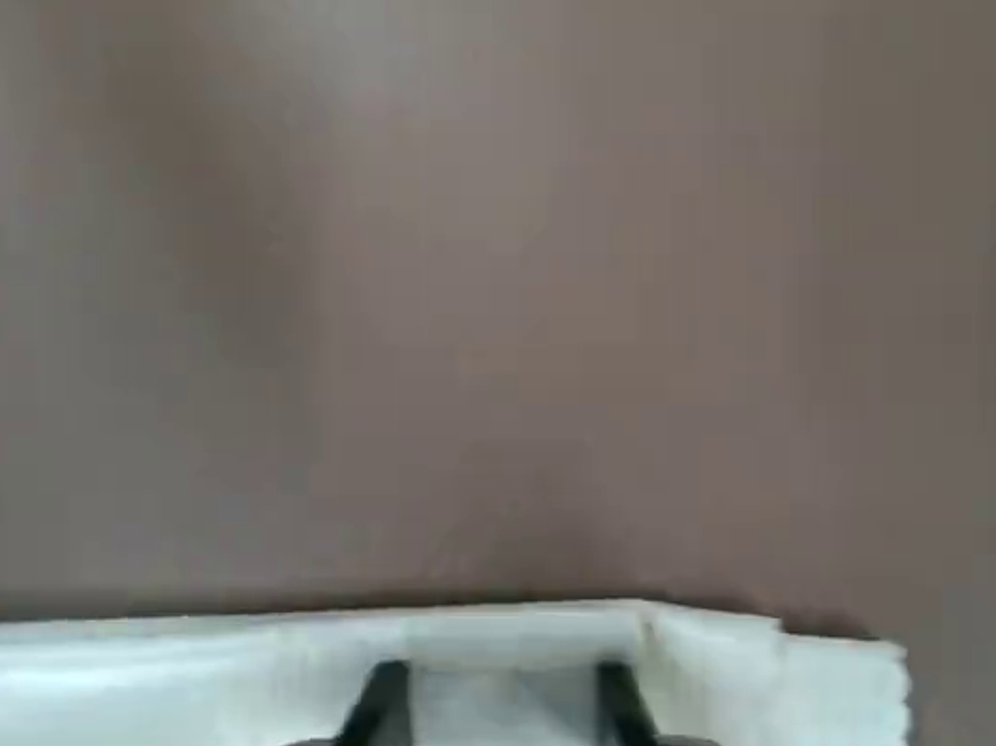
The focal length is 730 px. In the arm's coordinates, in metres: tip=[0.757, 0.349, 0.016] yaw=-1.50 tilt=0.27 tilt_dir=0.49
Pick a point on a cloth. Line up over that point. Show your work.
Cloth: pixel (66, 711)
Spot straight below the gripper: (516, 686)
Error right in the image ≈ -0.103 m
Error up in the image ≈ -0.006 m
Image right, in the arm's axes = (cos(yaw), sin(yaw)) = (cos(-1.50), sin(-1.50)) = (0.071, -0.997)
Image up, in the arm's axes = (-sin(yaw), cos(yaw)) = (0.997, 0.071)
Move = error right × image right + error up × image up = -0.103 × (0.071, -0.997) + (-0.006) × (0.997, 0.071) = (-0.013, 0.102) m
New position = tip + move = (0.757, 0.349) + (-0.013, 0.102) = (0.744, 0.451) m
Distance to move = √((-0.013)² + 0.102²) = 0.103 m
Lined up before moving (within 0.02 m)? 0.103 ≥ 0.02, so no
